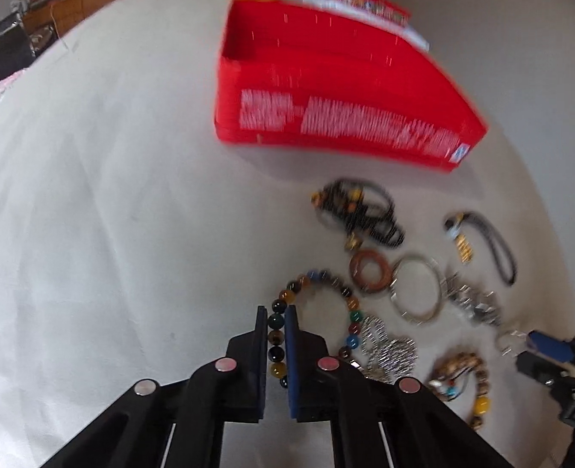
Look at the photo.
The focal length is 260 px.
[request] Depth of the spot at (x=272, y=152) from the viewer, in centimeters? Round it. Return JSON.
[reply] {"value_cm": 20}
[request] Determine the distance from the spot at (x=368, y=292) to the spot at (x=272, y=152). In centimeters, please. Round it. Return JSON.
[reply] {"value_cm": 13}
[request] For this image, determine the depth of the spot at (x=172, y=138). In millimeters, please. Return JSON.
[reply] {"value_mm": 186}
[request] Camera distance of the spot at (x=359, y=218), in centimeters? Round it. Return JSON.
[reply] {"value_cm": 18}
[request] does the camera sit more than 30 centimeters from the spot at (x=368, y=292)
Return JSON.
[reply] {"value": false}
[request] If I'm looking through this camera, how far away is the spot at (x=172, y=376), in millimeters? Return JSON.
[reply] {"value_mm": 116}
